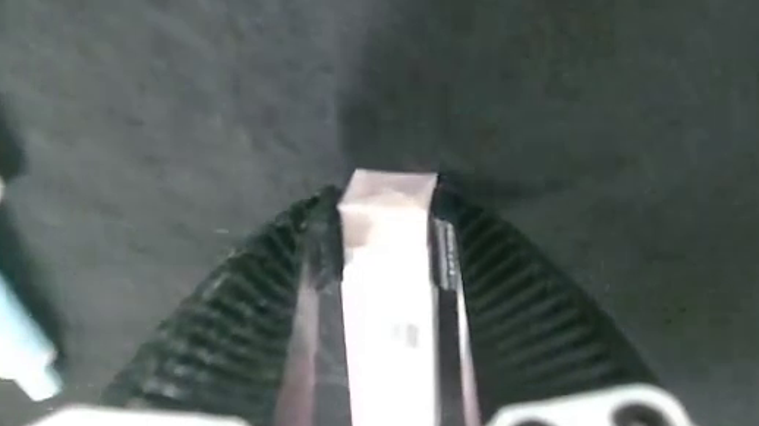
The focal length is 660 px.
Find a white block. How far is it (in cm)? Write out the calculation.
Pixel: (387, 334)
Endpoints: (343, 321), (435, 320)
Span in the image = √((435 - 343)² + (321 - 320)²) = 92 px
Actual span ≈ 1.8 cm
Depth = focal length × actual span / span in the image = 660 × 1.8 / 92 = 12.9 cm
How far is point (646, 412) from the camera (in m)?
0.077
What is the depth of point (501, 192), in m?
0.124
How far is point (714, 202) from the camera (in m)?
0.121
